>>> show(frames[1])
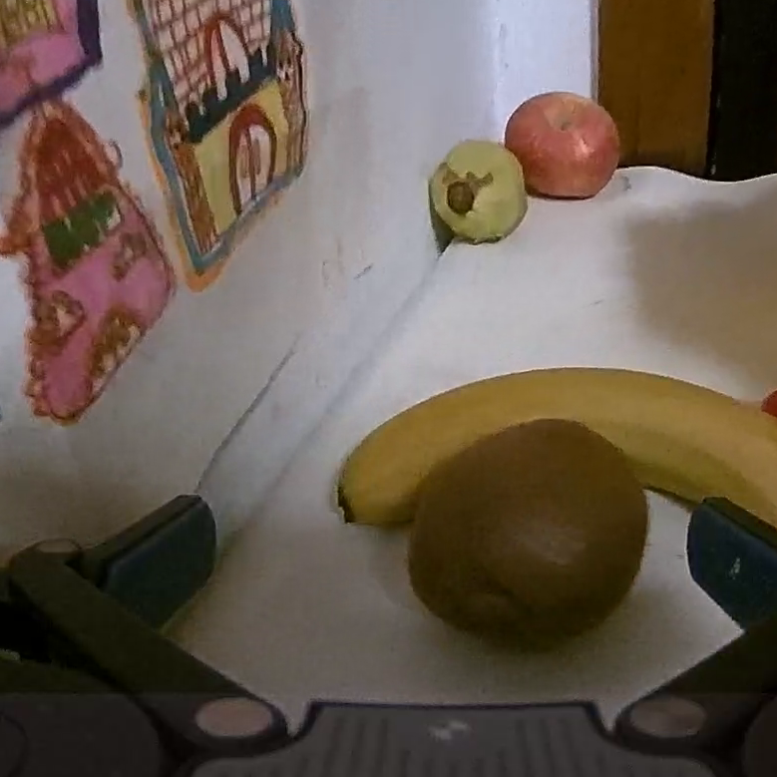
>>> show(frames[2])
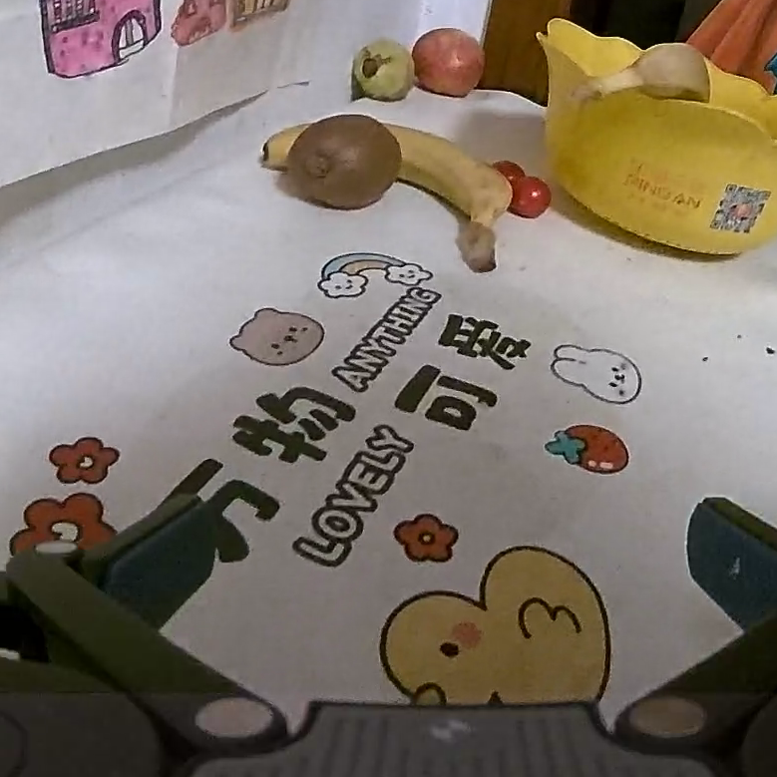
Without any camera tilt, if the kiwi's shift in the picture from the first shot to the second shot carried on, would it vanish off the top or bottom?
Top
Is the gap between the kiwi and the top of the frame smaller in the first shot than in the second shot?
No
